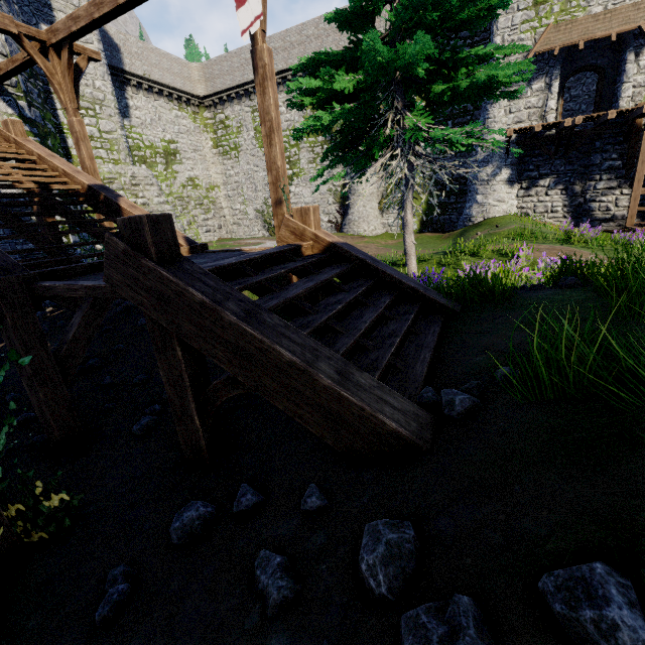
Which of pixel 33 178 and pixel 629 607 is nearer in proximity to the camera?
pixel 629 607

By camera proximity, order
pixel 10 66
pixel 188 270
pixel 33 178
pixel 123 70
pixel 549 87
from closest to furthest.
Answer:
1. pixel 188 270
2. pixel 33 178
3. pixel 10 66
4. pixel 549 87
5. pixel 123 70

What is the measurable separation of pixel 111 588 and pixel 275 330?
217 centimetres

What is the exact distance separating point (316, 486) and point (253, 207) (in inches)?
1326

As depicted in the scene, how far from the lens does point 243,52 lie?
27594mm

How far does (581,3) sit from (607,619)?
27004 millimetres

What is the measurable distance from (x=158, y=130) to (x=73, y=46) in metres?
22.9

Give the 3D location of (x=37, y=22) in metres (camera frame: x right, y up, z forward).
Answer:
(-11.70, 12.33, 13.26)

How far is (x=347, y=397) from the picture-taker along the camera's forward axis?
229 centimetres

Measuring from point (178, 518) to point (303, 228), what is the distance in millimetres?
4204

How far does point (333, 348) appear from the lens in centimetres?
311

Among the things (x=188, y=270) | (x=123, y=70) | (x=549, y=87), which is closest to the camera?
(x=188, y=270)

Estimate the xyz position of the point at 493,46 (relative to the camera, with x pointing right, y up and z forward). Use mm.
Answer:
(3435, 5542, 6484)

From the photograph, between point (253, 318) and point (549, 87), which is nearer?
point (253, 318)

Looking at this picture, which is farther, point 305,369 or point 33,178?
point 33,178

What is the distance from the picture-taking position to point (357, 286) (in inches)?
182

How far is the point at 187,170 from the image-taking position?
30281 mm

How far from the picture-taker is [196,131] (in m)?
30.9

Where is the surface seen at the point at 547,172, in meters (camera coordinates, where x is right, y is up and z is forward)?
(13.98, 9.29, 20.02)

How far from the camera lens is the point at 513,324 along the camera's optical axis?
3.61m

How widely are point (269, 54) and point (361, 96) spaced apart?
2.54 metres

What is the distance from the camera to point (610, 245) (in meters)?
12.5

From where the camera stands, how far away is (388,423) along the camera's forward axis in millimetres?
2211
